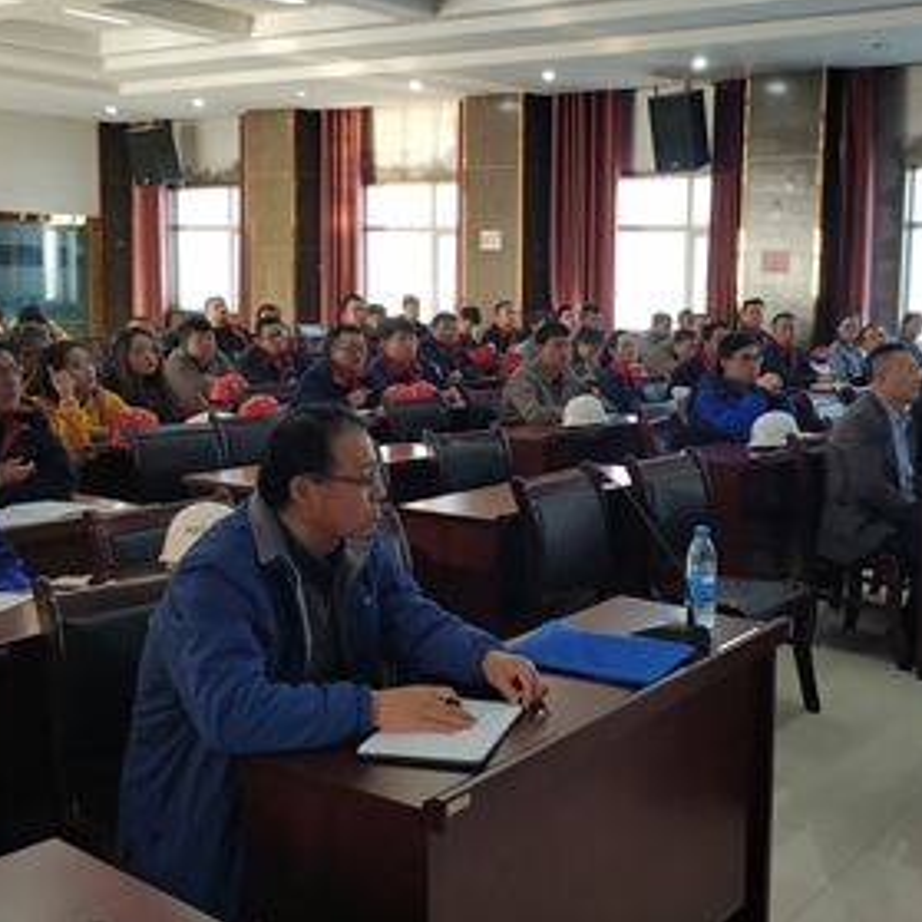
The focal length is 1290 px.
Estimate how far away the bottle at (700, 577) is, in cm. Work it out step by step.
Endpoints: (701, 524), (701, 628)
Real size ≈ 23.6 cm
Size in pixels = 628 - 524 = 104 px
Distance from the camera = focal length × real size / size in pixels = 1290 × 23.6 / 104 = 292.7 cm
